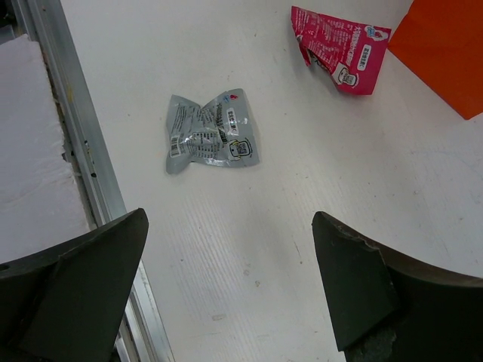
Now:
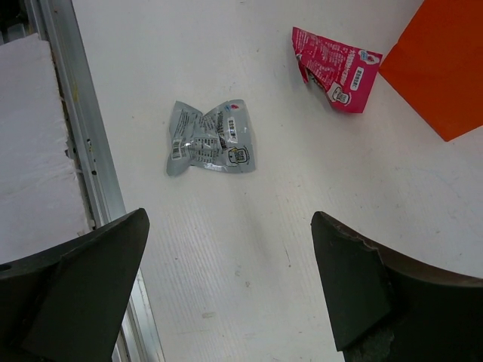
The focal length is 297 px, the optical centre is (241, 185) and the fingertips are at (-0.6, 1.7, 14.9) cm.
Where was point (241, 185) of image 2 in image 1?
[246, 180]
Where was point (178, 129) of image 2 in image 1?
[175, 124]
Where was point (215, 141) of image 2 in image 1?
[215, 134]
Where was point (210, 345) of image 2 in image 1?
[221, 348]
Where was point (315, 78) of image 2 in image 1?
[318, 60]
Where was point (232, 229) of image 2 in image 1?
[238, 227]
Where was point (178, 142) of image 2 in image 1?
[176, 139]
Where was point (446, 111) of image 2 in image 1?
[465, 86]
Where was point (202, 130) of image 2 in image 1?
[201, 124]
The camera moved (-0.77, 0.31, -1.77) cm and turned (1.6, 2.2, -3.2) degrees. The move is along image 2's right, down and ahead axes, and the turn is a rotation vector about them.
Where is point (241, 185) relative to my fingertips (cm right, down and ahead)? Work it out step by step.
Same point in image 1: (246, 180)
Lens distortion: small
Without the rotation = (246, 180) rotated by (-1.6, -2.2, 3.2) degrees = (235, 188)
Parallax in x = 235 - 241 = -6 px, too small to triangulate
Depth ~ 32.6 cm
Right of the camera = (x - centre x) * depth / focal length = (241 - 241) * 32.6 / 297 = 0.0 cm
Down from the camera = (y - centre y) * depth / focal length = (185 - 185) * 32.6 / 297 = 0.0 cm
Offset = (right, down, depth) - fingertips = (0.0, 0.0, 32.6) - (-0.6, 1.7, 14.9) = (0.6, -1.7, 17.7) cm
Would the fingertips close on that exact spot? no
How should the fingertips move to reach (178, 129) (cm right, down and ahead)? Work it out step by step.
Same point in image 1: (175, 124)
Lens distortion: small, but there's too little parallax to triangulate reliably
Depth ~ 32.6 cm
Right of the camera = (x - centre x) * depth / focal length = (178 - 241) * 32.6 / 297 = -6.9 cm
Down from the camera = (y - centre y) * depth / focal length = (129 - 185) * 32.6 / 297 = -6.1 cm
Offset = (right, down, depth) - fingertips = (-6.9, -6.1, 32.6) - (-0.6, 1.7, 14.9) = (-6.3, -7.8, 17.7) cm
Would the fingertips close on that exact spot? no
